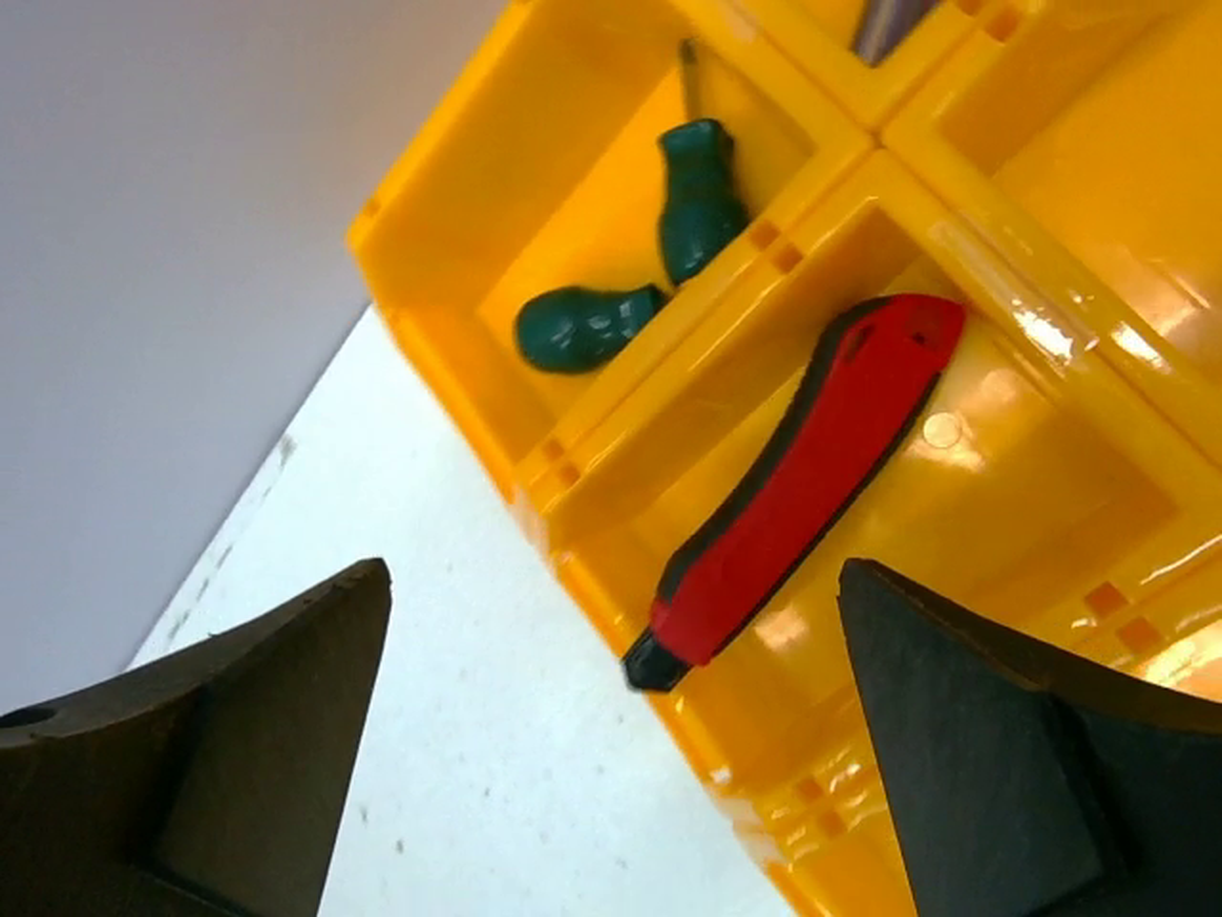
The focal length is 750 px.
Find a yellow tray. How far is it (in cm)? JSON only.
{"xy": [1012, 170], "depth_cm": 23.7}
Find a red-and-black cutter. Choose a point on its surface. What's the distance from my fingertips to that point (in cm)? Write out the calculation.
Where the fingertips would meet: pixel (610, 582), depth ~ 14.9 cm
Red-and-black cutter: pixel (881, 358), depth ~ 23.5 cm
Forward = object depth - fingertip depth = 23.5 - 14.9 = 8.6 cm
Right of the fingertips ~ 8.4 cm
Down from the fingertips ~ -5.6 cm
Distance = sqrt(forward**2 + right**2 + down**2) = sqrt(8.6**2 + 8.4**2 + (-5.6)**2) = 13.3 cm
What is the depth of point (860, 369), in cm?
23.5
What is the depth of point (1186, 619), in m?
0.16
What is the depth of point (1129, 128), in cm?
22.3
